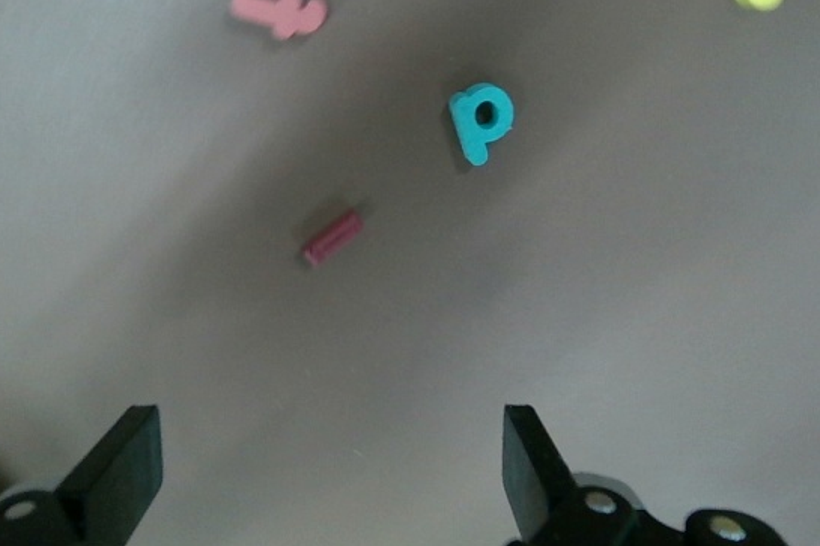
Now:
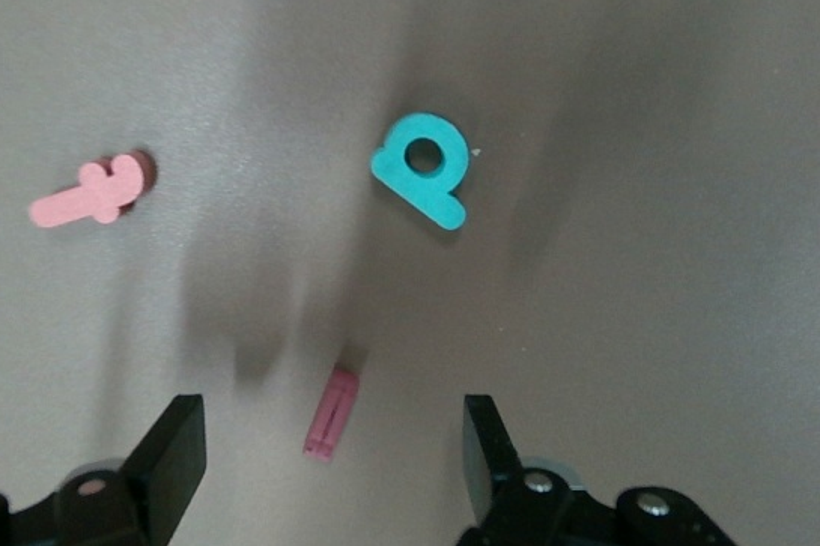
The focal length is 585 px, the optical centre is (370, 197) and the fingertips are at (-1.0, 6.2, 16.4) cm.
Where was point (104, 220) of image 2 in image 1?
[277, 35]
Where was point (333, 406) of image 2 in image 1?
[341, 233]
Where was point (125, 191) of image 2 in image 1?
[302, 25]
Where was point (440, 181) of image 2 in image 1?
[485, 133]
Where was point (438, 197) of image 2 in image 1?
[478, 142]
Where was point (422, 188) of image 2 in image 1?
[473, 132]
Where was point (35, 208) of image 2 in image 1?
out of view
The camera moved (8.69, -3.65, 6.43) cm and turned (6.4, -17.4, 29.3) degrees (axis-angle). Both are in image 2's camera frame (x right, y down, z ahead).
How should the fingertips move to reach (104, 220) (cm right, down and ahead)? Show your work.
In image 1: (277, 35)
Lens distortion: small
Corrected for the turn = (277, 35) rotated by (-6.4, 17.4, -29.3) degrees = (400, 123)
Shift in x = 400 − 104 = 296 px
Pixels from centre = 400 − 370 = 30 px
Depth = (focal length × move right − pixels from centre × move ahead) ÷ shift = (585 × 8.69 − 30 × 6.43) ÷ 296 = (5083.65 − 192.9) ÷ 296 = 4890.75 ÷ 296 = 16.5 cm
Right of the camera = (x − centre x) × depth ÷ focal length = (104 − 370) × 16.5 ÷ 585 = -7.5 cm
Down from the camera = (y − centre y) × depth ÷ focal length = (220 − 197) × 16.5 ÷ 585 = 0.6 cm
From the fingertips = (right, down, depth) − fingertips = (-7.5, 0.6, 16.5) − (-1.0, 6.2, 16.4) = (-6.5, -5.6, 0.1) cm
Between the fingers? no
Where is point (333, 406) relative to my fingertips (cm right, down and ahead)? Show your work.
In image 1: (341, 233)
Lens distortion: small
Corrected for the turn = (341, 233) rotated by (-6.4, 17.4, -29.3) degrees = (555, 263)
Shift in x = 555 − 333 = 222 px
Pixels from centre = 555 − 370 = 185 px
Depth = (focal length × move right − pixels from centre × move ahead) ÷ shift = (585 × 8.69 − 185 × 6.43) ÷ 222 = (5083.65 − 1189.55) ÷ 222 = 3894.1 ÷ 222 = 17.5 cm
Right of the camera = (x − centre x) × depth ÷ focal length = (333 − 370) × 17.5 ÷ 585 = -1.1 cm
Down from the camera = (y − centre y) × depth ÷ focal length = (406 − 197) × 17.5 ÷ 585 = 6.3 cm
From the fingertips = (right, down, depth) − fingertips = (-1.1, 6.3, 17.5) − (-1.0, 6.2, 16.4) = (-0.1, 0.1, 1.1) cm
Between the fingers? maybe
